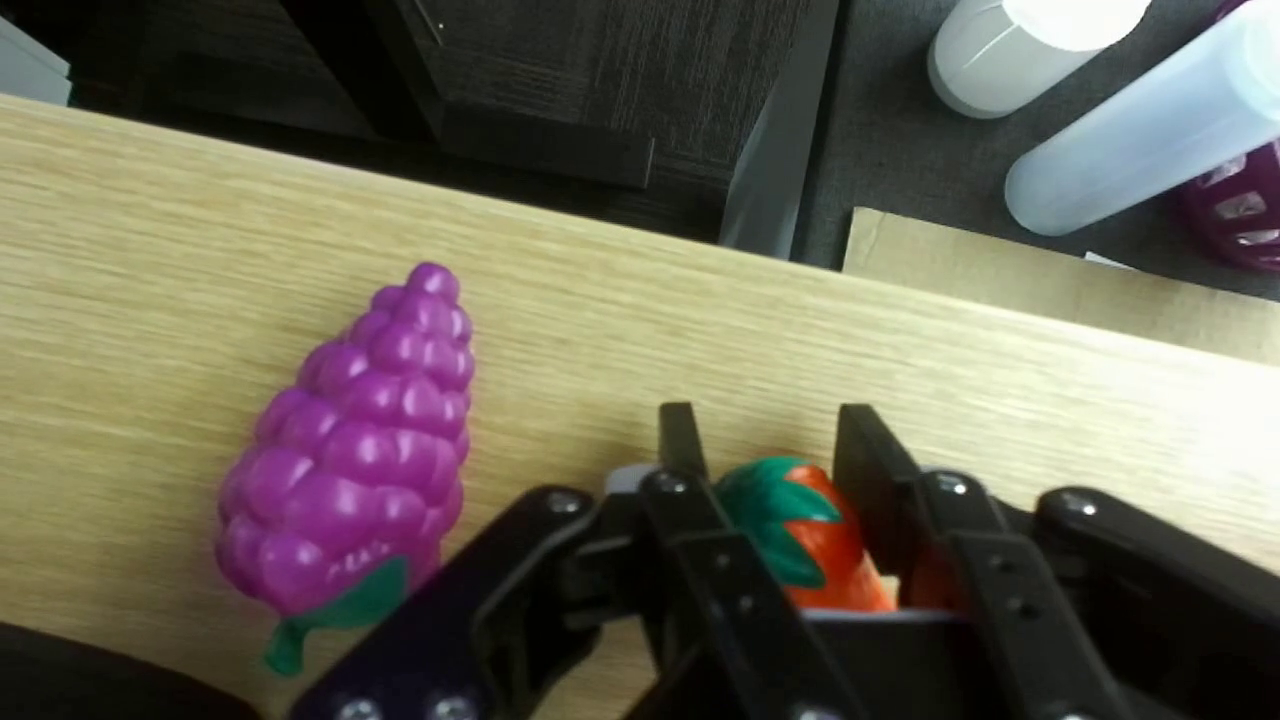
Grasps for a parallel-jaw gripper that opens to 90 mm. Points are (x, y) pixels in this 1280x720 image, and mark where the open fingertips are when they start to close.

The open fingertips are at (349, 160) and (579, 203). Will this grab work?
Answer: No

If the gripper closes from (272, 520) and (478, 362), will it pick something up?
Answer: No

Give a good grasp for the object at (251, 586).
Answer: [[254, 383], [506, 536]]

